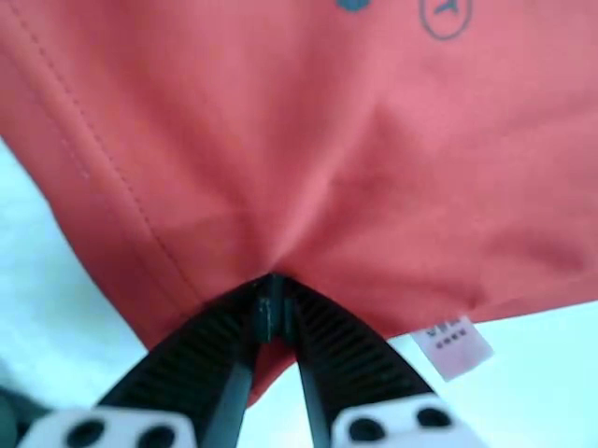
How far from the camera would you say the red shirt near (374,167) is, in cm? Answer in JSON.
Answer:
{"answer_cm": 12}
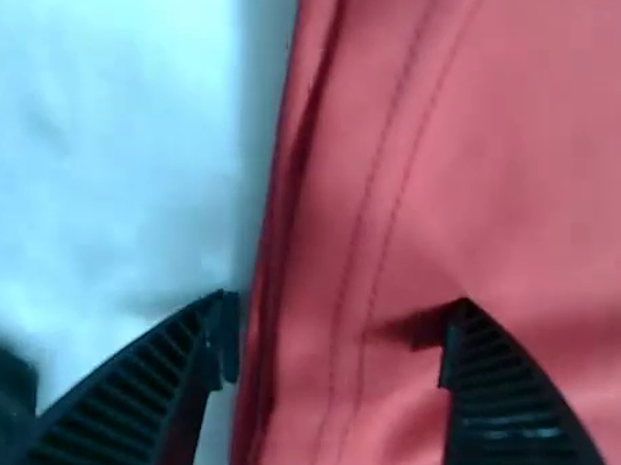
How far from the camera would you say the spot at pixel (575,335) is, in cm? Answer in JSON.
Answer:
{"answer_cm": 13}
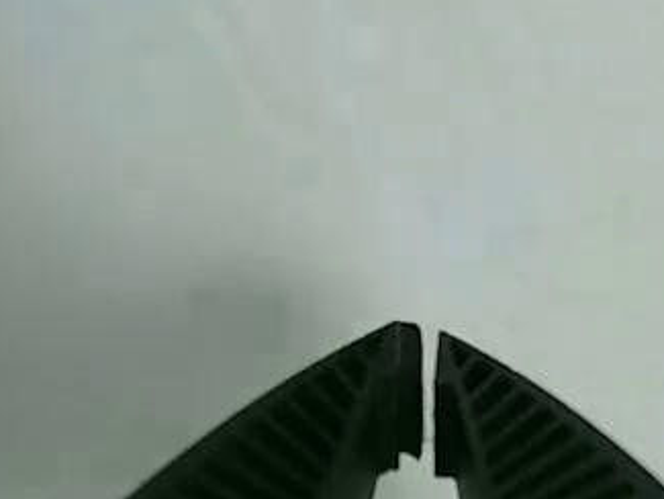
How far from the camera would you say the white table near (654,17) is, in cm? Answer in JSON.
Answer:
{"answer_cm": 18}
